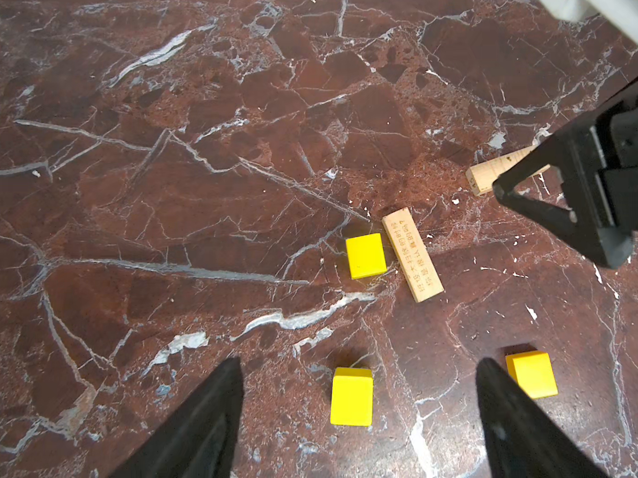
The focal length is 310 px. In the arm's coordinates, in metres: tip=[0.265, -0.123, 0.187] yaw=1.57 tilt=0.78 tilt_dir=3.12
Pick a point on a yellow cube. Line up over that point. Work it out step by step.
Yellow cube: pixel (354, 381)
Spot straight below the gripper: (353, 335)
Gap right in the image: about 0.000 m
Gap up in the image: about -0.028 m
Image right, in the arm's axes = (cos(yaw), sin(yaw)) = (cos(1.57), sin(1.57)) = (0.001, 1.000)
Image up, in the arm's axes = (-sin(yaw), cos(yaw)) = (-1.000, 0.001)
Move = gap right * image right + gap up * image up = 0.000 * (0.001, 1.000) + (-0.028) * (-1.000, 0.001) = (0.028, 0.000) m
New position = tip + move = (0.265, -0.123) + (0.028, 0.000) = (0.293, -0.123) m
Length of the move = sqrt(0.028^2 + 0.000^2) = 0.028 m
Lined up to begin with (within 0.02 m)? 0.028 >= 0.02, so no
